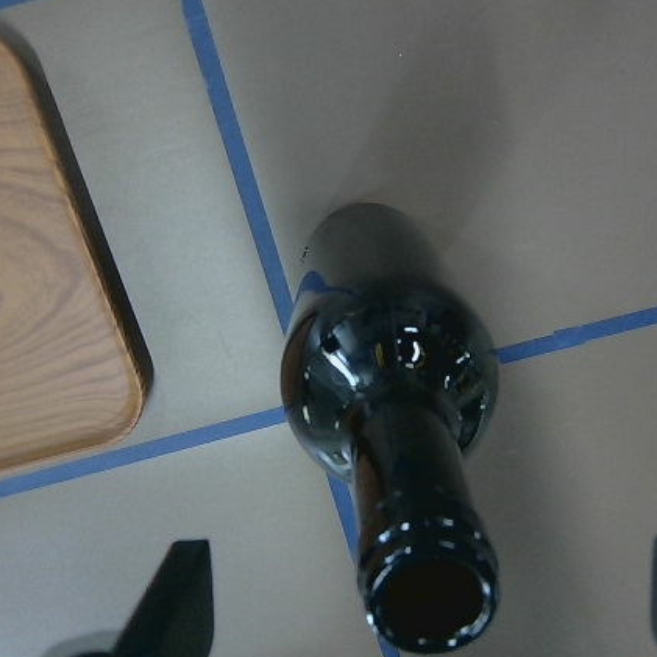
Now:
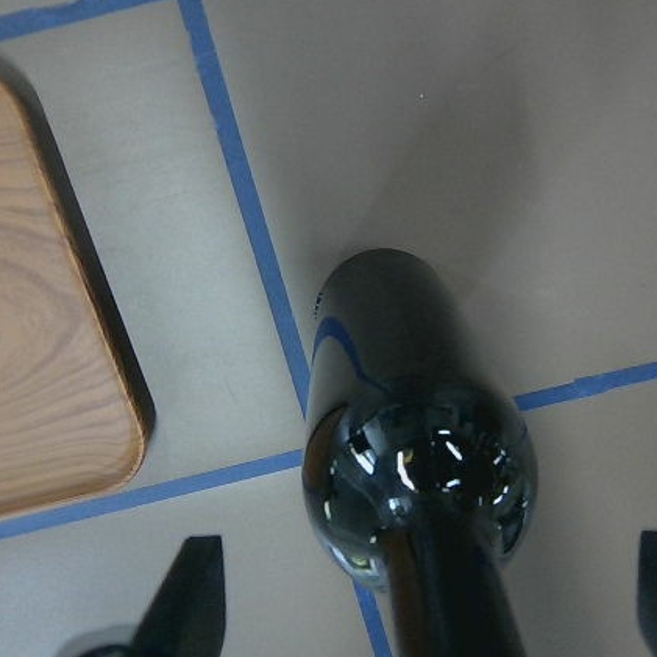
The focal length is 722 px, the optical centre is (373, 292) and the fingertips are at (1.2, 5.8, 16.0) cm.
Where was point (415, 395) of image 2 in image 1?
[383, 298]
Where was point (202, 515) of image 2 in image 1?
[199, 470]
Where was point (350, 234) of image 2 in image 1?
[336, 188]
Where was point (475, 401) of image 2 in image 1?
[443, 307]
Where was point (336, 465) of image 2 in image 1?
[310, 370]
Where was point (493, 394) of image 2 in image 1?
[461, 303]
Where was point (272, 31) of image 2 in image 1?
out of view
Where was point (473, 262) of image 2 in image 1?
[452, 216]
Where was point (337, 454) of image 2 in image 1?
[310, 360]
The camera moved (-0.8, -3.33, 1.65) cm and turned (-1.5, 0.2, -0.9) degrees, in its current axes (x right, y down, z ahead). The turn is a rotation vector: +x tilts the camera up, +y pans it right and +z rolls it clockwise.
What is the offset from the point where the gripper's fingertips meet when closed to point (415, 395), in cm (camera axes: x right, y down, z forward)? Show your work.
Same point in image 1: (383, 298)
Lens distortion: small
Without the rotation = (383, 298) rotated by (1.5, -0.2, 0.9) degrees = (381, 279)
Disparity in y = 279 - 395 = -116 px
Pixels from centre = 279 - 292 = -13 px
Depth = (focal length * move down - pixels from centre * move ahead) / disparity = (722 * (-3.33) - (-13) * 1.65) / (-116) = (-2404.26 - (-21.45)) / (-116) = -2382.81 / (-116) = 20.5 cm
Right of the camera = (x - centre x) * depth / focal length = (415 - 373) * 20.5 / 722 = 1.2 cm
Down from the camera = (y - centre y) * depth / focal length = (395 - 292) * 20.5 / 722 = 2.9 cm
From the fingertips = (right, down, depth) - fingertips = (1.2, 2.9, 20.5) - (1.2, 5.8, 16.0) = (0.0, -2.9, 4.5) cm
If I closed now, would that point be between the fingertips? no
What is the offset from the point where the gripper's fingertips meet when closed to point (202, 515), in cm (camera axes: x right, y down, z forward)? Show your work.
Same point in image 1: (199, 470)
Lens distortion: small
Without the rotation = (199, 470) rotated by (1.5, -0.2, 0.9) degrees = (195, 447)
Disparity in y = 447 - 515 = -68 px
Pixels from centre = 447 - 292 = 155 px
Depth = (focal length * move down - pixels from centre * move ahead) / disparity = (722 * (-3.33) - 155 * 1.65) / (-68) = (-2404.26 - 255.75) / (-68) = -2660.01 / (-68) = 39.1 cm
Right of the camera = (x - centre x) * depth / focal length = (202 - 373) * 39.1 / 722 = -9.3 cm
Down from the camera = (y - centre y) * depth / focal length = (515 - 292) * 39.1 / 722 = 12.1 cm
From the fingertips = (right, down, depth) - fingertips = (-9.3, 12.1, 39.1) - (1.2, 5.8, 16.0) = (-10.5, 6.3, 23.1) cm
If I closed now, would that point be between the fingertips? no
